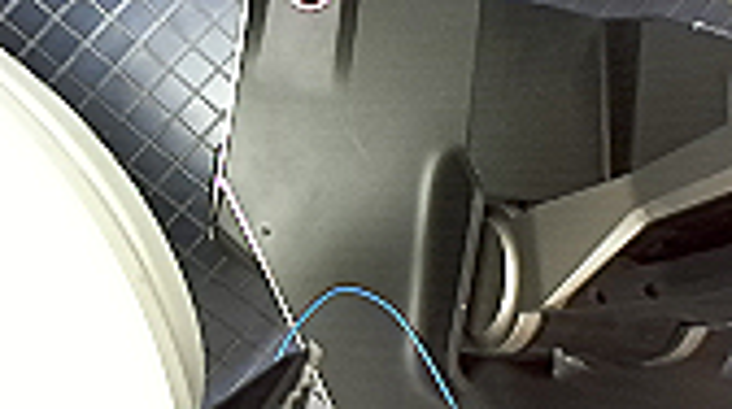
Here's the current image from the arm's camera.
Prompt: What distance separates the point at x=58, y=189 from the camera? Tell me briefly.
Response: It's roughly 0.204m from the lens.

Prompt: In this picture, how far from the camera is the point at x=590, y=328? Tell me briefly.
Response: It's about 0.305m away.

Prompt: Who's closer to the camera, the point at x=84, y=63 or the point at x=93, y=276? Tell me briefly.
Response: It's the point at x=93, y=276.

